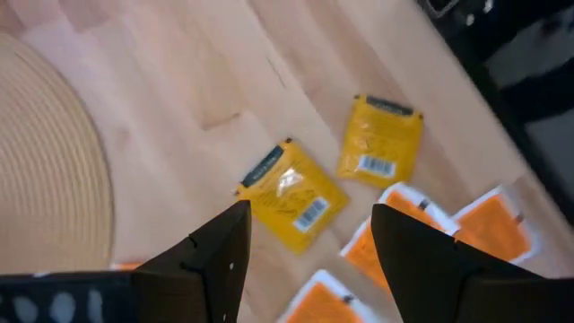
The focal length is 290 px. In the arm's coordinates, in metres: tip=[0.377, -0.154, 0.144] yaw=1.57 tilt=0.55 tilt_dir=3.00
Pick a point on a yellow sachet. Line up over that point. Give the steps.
Yellow sachet: pixel (291, 197)
Going straight down, the gripper lands at: (289, 218)
Error right in the image ~ 0.002 m
Error up in the image ~ 0.016 m
Image right, in the arm's axes = (cos(yaw), sin(yaw)) = (cos(1.57), sin(1.57)) = (0.001, 1.000)
Image up, in the arm's axes = (-sin(yaw), cos(yaw)) = (-1.000, 0.001)
Move = error right * image right + error up * image up = 0.002 * (0.001, 1.000) + 0.016 * (-1.000, 0.001) = (-0.016, 0.002) m
Goal = tip + move = (0.377, -0.154) + (-0.016, 0.002) = (0.361, -0.152) m
Length of the move = sqrt((-0.016)**2 + 0.002**2) = 0.016 m
Lined up already (within 0.02 m)? 0.016 < 0.02, so yes
